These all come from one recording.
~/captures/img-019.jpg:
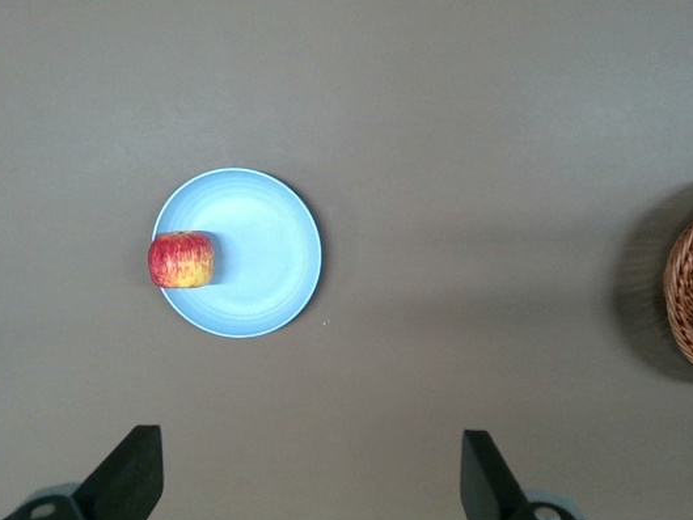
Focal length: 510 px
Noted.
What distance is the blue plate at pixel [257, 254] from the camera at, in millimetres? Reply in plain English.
The range from the camera to the blue plate at pixel [257, 254] is 611 mm.
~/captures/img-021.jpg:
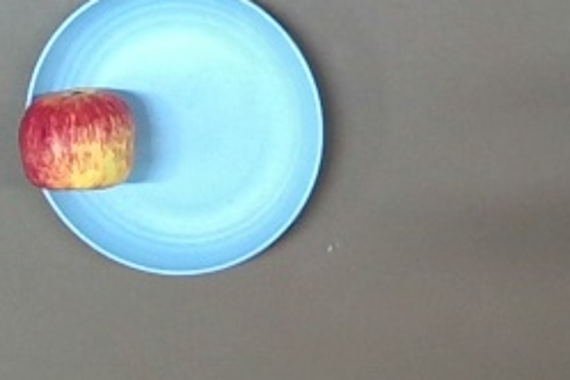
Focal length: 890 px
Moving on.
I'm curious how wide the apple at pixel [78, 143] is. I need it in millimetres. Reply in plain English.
The apple at pixel [78, 143] has a width of 70 mm.
